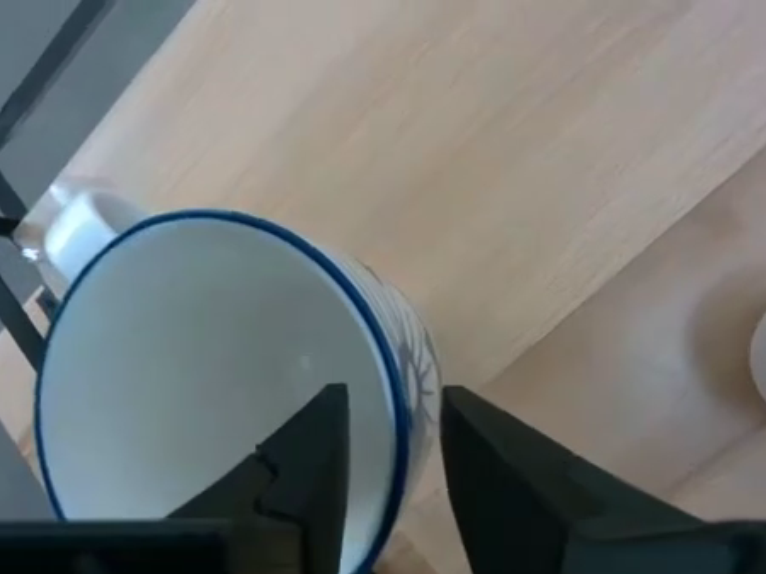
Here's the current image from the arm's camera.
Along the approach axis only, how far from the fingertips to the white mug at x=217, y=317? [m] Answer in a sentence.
For the fingertips to be even with the white mug at x=217, y=317, the arm must advance 0.019 m.

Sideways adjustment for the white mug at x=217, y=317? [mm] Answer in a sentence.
To line the gripper up with the white mug at x=217, y=317, it needs to move 39 mm left.

